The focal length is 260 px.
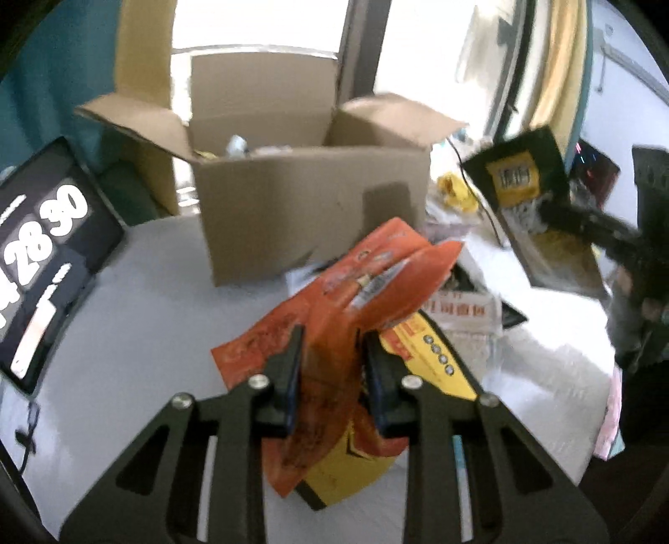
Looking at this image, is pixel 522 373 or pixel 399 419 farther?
pixel 522 373

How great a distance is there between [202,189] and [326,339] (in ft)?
0.465

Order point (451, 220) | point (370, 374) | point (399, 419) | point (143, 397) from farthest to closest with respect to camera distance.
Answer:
point (451, 220), point (143, 397), point (370, 374), point (399, 419)

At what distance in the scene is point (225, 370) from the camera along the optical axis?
148 mm

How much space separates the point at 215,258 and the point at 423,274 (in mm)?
163

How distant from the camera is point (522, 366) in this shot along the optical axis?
0.225 metres

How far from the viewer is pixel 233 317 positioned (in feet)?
0.734

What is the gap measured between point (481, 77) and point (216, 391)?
79.74 inches

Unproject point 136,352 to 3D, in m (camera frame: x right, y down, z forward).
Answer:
(-0.176, 0.072, 0.172)

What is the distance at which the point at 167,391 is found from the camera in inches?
6.23

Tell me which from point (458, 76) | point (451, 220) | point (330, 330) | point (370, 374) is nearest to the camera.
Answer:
point (370, 374)

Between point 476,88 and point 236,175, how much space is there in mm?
1952

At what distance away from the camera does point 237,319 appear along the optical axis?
223 mm

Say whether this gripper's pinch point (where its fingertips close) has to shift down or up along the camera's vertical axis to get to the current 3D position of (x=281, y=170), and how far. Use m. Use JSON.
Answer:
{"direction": "up", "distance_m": 0.116}

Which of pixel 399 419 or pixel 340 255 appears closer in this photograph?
pixel 399 419

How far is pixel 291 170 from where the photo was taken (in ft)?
0.644

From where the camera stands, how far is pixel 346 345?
11.0cm

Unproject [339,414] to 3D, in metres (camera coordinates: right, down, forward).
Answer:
(0.003, 0.066, 0.106)

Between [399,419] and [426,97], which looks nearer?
[399,419]

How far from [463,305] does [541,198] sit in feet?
0.403

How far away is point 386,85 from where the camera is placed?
174.2 cm

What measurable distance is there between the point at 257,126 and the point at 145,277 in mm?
291

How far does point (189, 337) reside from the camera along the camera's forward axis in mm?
198

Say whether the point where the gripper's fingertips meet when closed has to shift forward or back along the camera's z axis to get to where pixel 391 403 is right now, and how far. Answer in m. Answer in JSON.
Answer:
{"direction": "back", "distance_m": 0.055}

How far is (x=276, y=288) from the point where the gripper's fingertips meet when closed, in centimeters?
14.1

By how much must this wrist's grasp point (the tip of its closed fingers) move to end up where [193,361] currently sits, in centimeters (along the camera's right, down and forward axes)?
(-11.7, 4.0, 5.3)

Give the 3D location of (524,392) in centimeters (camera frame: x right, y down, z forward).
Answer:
(21.0, 13.3, 20.1)
